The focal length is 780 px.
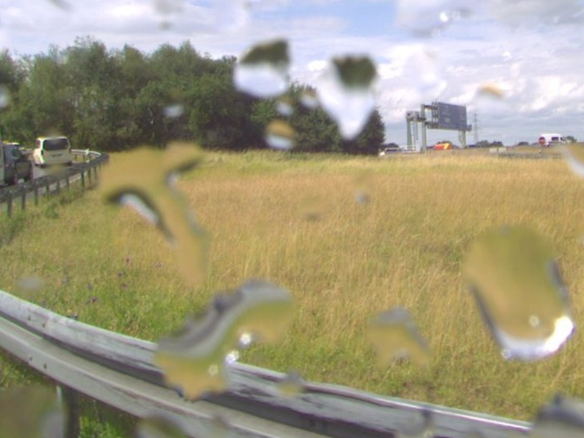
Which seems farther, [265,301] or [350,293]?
[350,293]

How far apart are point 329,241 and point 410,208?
22.4 feet

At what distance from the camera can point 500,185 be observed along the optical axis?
84.6 ft

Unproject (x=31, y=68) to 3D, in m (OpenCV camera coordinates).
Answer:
(-25.84, -14.49, 79.62)

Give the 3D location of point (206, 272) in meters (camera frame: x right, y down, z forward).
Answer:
(-1.11, 0.66, 10.48)

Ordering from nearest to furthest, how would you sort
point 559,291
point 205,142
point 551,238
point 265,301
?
point 265,301 < point 559,291 < point 551,238 < point 205,142

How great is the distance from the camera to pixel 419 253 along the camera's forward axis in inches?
536

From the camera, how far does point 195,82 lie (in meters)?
75.8

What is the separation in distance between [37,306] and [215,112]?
70.3 meters

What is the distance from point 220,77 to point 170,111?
5751mm

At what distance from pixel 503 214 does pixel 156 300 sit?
13293mm

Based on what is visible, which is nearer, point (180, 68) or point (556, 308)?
point (556, 308)

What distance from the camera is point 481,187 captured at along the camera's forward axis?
83.6ft

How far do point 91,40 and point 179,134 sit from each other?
13506 mm

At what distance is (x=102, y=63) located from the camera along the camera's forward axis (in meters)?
78.4

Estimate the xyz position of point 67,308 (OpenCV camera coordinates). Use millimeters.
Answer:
(-2293, 868, 8339)

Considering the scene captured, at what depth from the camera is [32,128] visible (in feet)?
252

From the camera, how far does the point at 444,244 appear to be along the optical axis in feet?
48.4

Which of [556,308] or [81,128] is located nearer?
[556,308]

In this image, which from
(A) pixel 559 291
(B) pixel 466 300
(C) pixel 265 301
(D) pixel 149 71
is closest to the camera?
(C) pixel 265 301

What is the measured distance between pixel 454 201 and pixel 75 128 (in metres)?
61.2

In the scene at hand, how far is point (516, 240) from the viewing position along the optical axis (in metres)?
16.4

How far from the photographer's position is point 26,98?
78803 mm
